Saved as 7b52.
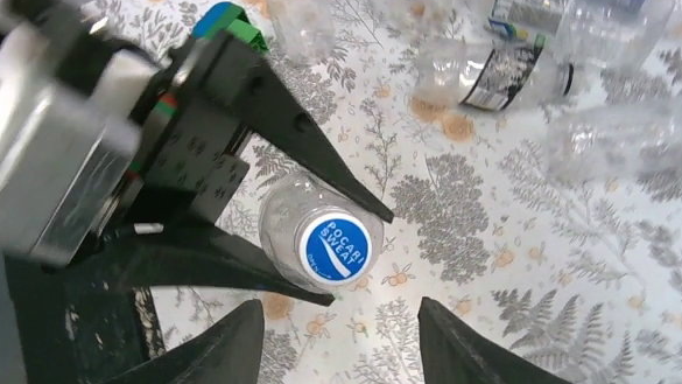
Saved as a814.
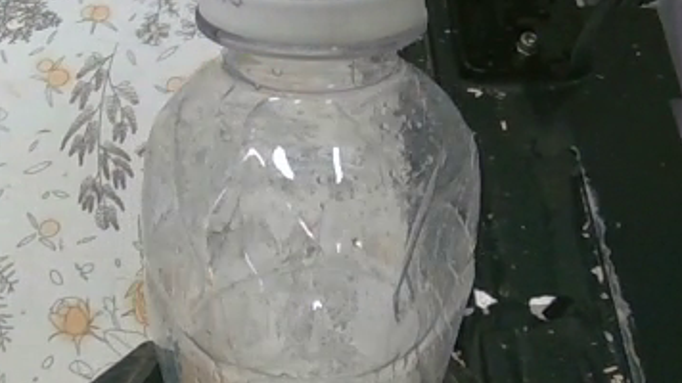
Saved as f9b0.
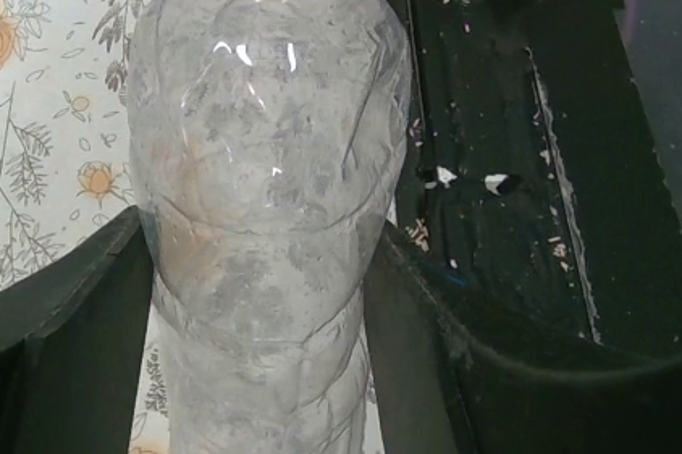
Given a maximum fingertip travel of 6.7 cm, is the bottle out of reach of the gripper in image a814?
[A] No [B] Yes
[A]
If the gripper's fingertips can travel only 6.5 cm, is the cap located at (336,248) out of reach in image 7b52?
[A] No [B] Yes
[A]
